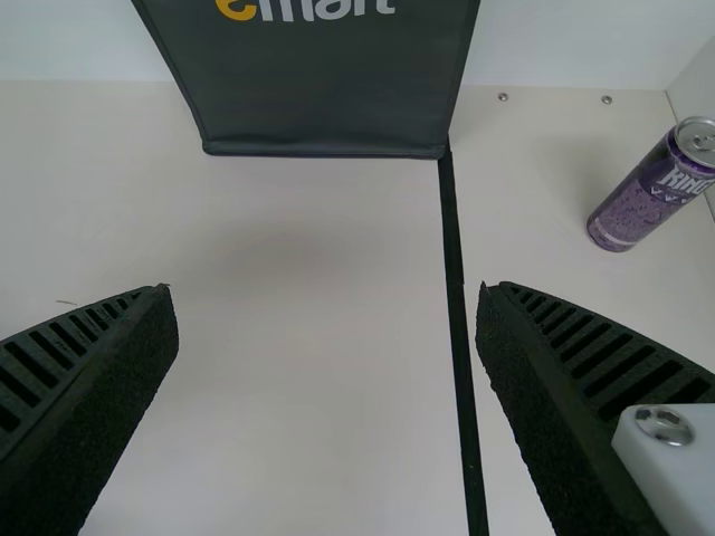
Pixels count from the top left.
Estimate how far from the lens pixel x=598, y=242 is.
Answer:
around 19.3 inches
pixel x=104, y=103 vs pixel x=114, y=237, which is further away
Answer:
pixel x=104, y=103
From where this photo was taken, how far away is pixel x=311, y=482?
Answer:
around 15.3 inches
